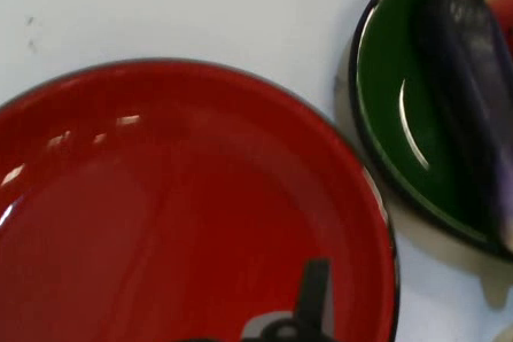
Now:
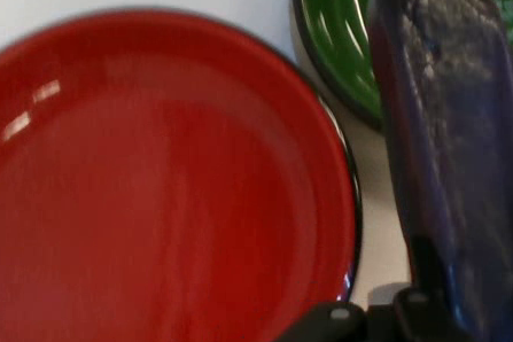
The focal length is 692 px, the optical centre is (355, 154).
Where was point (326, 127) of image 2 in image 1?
[373, 201]
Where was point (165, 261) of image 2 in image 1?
[192, 308]
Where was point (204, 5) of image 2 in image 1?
[255, 74]
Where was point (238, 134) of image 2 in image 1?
[277, 196]
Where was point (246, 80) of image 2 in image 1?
[295, 147]
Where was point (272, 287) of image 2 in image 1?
out of view
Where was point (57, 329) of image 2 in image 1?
out of view
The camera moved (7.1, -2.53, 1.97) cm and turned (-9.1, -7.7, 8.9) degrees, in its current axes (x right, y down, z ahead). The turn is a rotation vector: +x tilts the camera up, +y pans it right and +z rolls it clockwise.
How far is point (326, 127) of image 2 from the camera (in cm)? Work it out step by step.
Match in image 1: (373, 201)
Lens distortion: small
Without the rotation = (373, 201) rotated by (9.1, 7.7, -8.9) degrees = (466, 80)
Parallax in x = 466 - 326 = 140 px
Pixels from centre = 466 - 355 = 111 px
Depth = (focal length * move right - pixels from centre * move ahead) / parallax = (692 * 7.1 - 111 * 1.97) / 140 = (4913.2 - 218.67) / 140 = 4694.53 / 140 = 33.5 cm
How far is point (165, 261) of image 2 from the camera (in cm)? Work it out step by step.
Match in image 1: (192, 308)
Lens distortion: small
Without the rotation = (192, 308) rotated by (9.1, 7.7, -8.9) degrees = (306, 209)
Parallax in x = 306 - 165 = 141 px
Pixels from centre = 306 - 355 = -49 px
Depth = (focal length * move right - pixels from centre * move ahead) / parallax = (692 * 7.1 - (-49) * 1.97) / 141 = (4913.2 - (-96.53)) / 141 = 5009.73 / 141 = 35.5 cm
